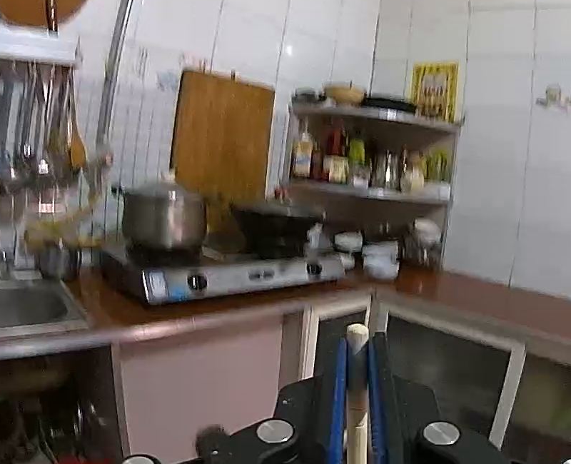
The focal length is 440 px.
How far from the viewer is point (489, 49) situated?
5.545ft

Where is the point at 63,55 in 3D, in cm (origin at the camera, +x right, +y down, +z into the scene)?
(-68.1, -51.7, 112.4)

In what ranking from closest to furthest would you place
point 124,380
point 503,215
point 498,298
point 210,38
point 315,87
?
point 124,380, point 498,298, point 210,38, point 503,215, point 315,87

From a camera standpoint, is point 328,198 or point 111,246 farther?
point 328,198

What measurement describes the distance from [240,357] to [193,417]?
0.704 ft

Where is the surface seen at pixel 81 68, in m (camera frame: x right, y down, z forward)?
(-0.666, -0.513, 1.236)

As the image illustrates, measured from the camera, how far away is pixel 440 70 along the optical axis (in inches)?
73.85

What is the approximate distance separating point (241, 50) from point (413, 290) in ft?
3.671

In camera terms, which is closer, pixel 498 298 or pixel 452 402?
pixel 452 402

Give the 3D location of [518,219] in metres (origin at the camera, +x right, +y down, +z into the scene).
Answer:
(0.947, -0.055, 1.628)

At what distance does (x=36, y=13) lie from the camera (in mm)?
1079

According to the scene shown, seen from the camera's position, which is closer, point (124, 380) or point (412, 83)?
point (124, 380)

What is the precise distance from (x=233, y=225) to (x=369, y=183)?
59.8 centimetres

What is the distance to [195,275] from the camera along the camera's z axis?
1079 millimetres

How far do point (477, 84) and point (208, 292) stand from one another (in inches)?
57.43

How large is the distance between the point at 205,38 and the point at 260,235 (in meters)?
0.766

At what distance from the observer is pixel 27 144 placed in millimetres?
1130

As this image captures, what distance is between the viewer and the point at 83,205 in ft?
4.298

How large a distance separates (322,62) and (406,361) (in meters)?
1.351

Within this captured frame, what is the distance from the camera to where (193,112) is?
1525 mm

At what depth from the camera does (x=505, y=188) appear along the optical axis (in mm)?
1666

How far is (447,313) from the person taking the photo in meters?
1.274

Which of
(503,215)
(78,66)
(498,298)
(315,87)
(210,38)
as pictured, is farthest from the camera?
(315,87)
